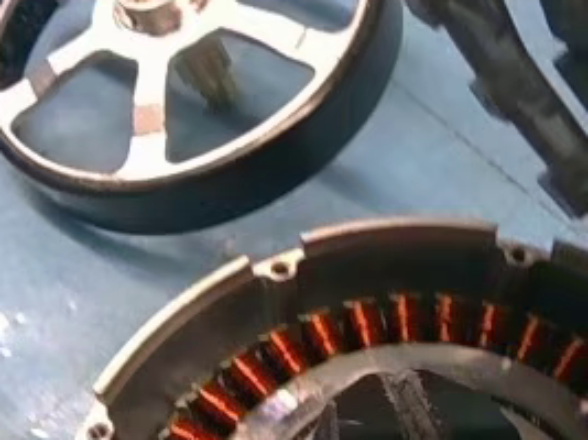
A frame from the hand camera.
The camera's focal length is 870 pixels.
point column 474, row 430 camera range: 7.9 centimetres.
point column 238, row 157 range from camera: 14.9 centimetres.
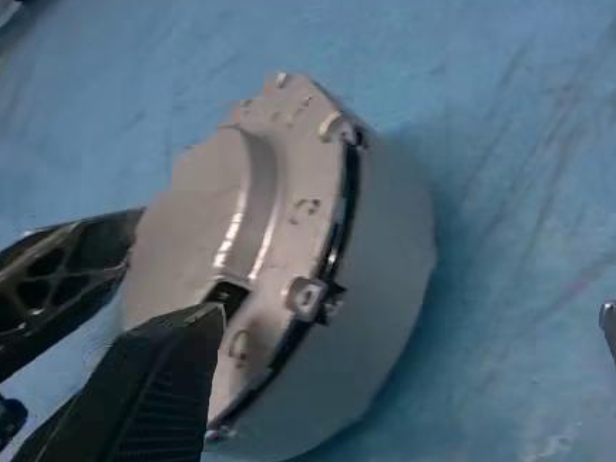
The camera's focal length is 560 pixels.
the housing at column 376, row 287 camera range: 11.9 centimetres.
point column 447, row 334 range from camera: 13.2 centimetres.
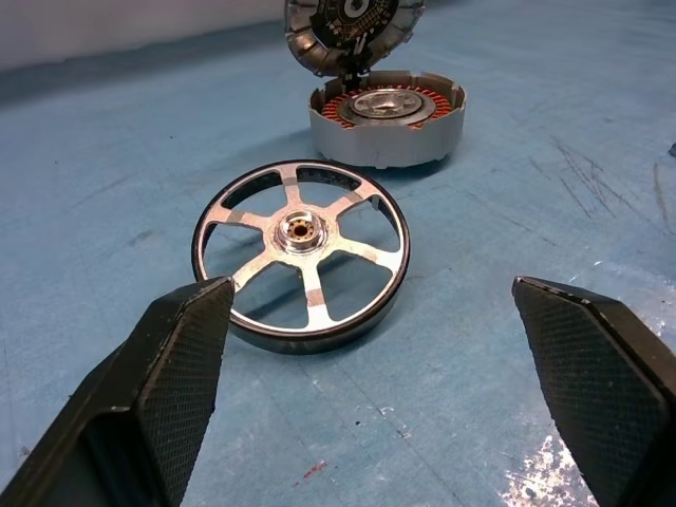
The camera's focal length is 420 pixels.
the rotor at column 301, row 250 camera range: 15.9 centimetres.
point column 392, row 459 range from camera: 12.3 centimetres.
